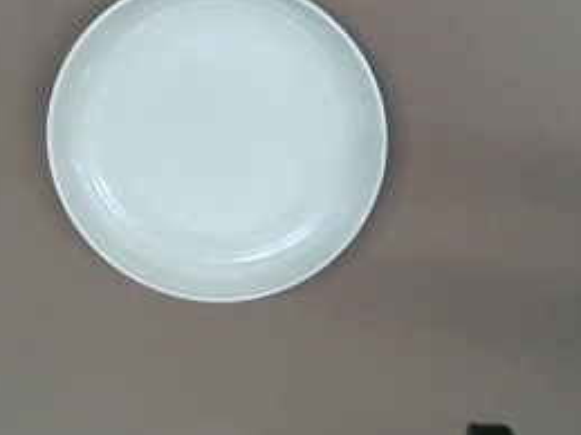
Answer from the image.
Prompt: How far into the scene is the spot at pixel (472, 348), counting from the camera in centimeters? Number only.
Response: 57.2

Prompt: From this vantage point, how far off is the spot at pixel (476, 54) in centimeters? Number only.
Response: 50.9

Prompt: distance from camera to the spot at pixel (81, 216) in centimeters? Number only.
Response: 52.9

